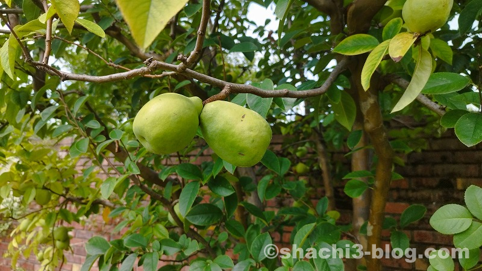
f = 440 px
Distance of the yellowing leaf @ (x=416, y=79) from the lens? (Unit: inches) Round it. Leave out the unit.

25

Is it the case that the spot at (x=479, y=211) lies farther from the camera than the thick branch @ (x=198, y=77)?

yes

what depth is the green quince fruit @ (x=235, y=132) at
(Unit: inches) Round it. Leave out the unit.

25

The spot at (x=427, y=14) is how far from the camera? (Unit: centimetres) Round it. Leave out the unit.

68

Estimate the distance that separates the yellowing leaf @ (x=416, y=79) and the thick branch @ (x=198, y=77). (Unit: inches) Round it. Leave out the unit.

12

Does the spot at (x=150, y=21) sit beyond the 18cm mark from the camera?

yes

